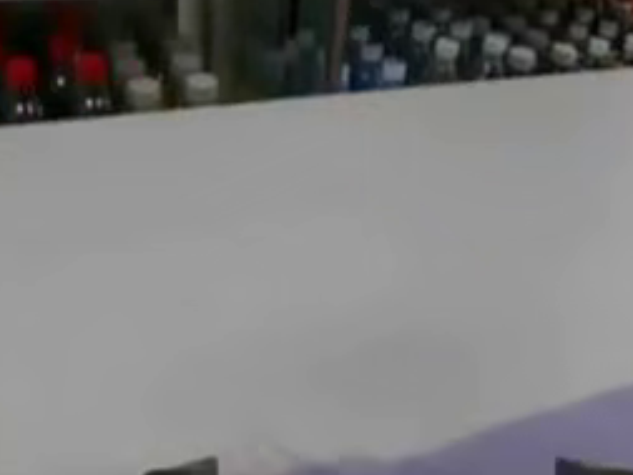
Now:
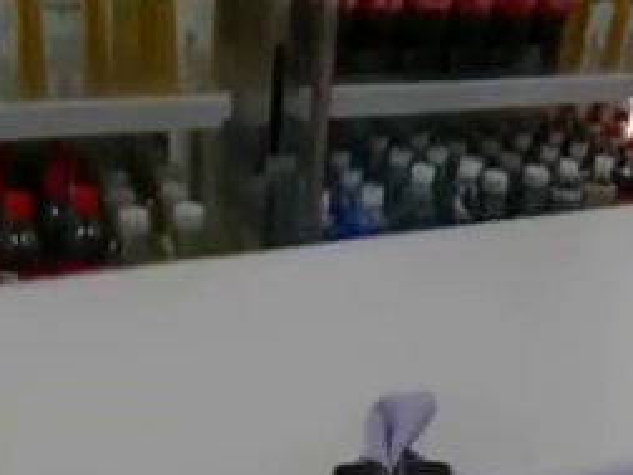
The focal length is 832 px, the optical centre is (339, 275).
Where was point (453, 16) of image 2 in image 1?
out of view
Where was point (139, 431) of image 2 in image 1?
[174, 274]
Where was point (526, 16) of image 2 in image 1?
out of view
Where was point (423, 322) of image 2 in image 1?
[475, 173]
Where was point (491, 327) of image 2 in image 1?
[549, 179]
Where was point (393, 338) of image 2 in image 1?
[444, 187]
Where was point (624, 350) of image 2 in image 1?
out of view
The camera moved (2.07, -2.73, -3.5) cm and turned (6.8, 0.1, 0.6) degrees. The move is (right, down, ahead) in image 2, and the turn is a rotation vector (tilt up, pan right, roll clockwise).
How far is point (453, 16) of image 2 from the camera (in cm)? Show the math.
Same point in image 1: out of view, so can't triangulate
Depth ≈ 111.5 cm
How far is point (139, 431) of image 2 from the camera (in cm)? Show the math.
Same point in image 1: (174, 274)
Lens distortion: small
With the camera's turn undone = (174, 274) rotated by (-6.8, -0.1, -0.6) degrees = (172, 375)
Parallax in y = 375 - 431 = -56 px
Pixels from centre = 375 - 275 = 100 px
Depth = (focal length × move down - pixels from centre × move ahead) / parallax = (832 × (-2.73) - 100 × (-3.5)) / (-56) = (-2271.36 - (-350)) / (-56) = -1921.36 / (-56) = 34.3 cm
